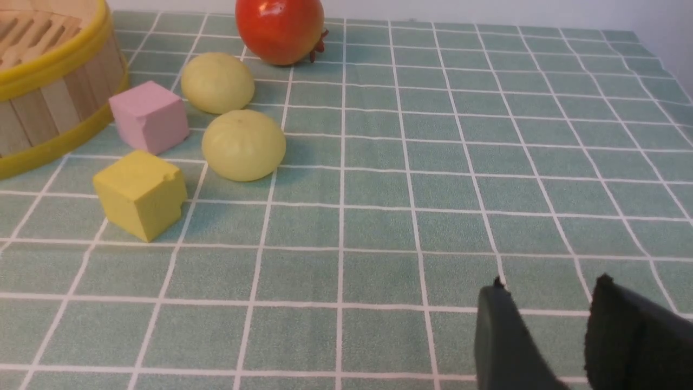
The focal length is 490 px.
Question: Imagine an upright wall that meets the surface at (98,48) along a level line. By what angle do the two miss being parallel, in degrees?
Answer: 1

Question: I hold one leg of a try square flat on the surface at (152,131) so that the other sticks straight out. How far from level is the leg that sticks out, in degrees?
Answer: 1

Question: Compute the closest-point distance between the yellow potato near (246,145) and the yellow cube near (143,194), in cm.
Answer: 2.9

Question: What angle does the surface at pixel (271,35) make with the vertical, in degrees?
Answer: 11

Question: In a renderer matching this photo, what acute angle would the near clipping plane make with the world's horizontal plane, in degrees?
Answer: 48

